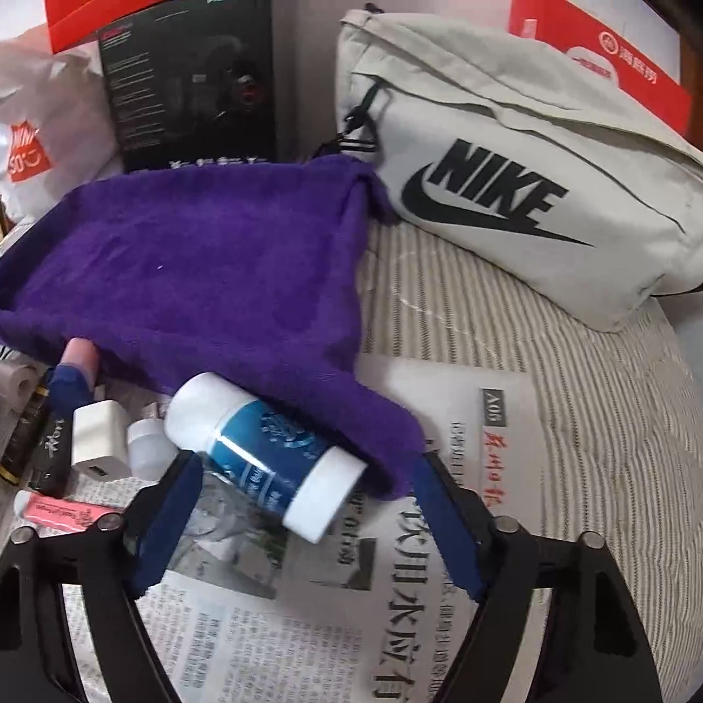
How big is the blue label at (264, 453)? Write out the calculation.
Actual size ≈ 3.0 cm
Edge pixels: (240, 489), (288, 419)
Size in pixels = √((288 − 240)² + (489 − 419)²) = 85 px
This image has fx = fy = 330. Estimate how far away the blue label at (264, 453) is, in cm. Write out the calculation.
Depth = focal length × actual size / size in pixels = 330 × 3.0 / 85 = 11.6 cm
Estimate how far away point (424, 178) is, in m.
0.201
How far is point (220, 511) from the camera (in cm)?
12.7
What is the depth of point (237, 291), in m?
0.198
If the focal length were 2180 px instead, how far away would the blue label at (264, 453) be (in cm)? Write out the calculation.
Depth = focal length × actual size / size in pixels = 2180 × 3.0 / 85 = 76.9 cm
